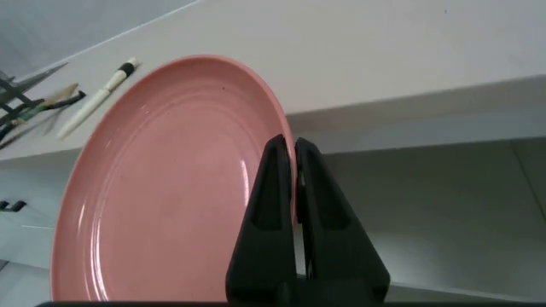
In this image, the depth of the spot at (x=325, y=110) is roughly 15.6cm.
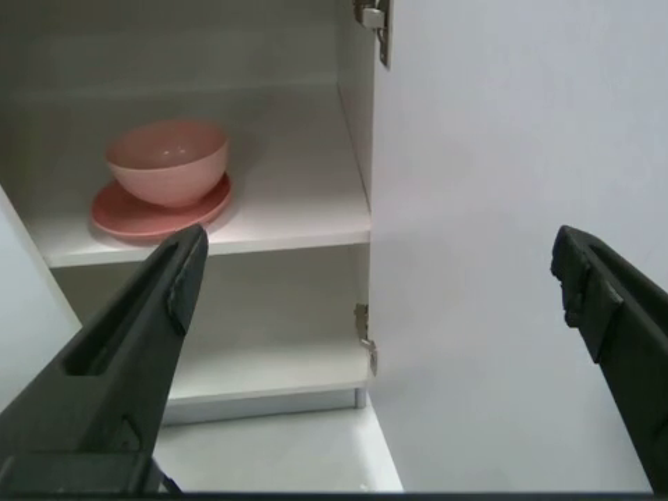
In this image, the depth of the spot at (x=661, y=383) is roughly 7.7cm.
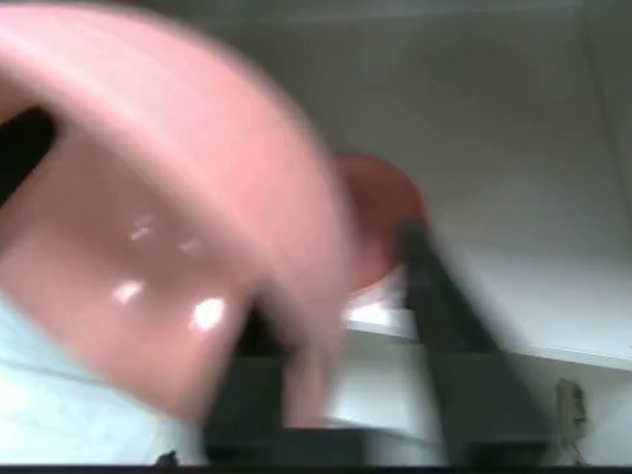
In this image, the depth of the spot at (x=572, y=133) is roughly 38.8cm.
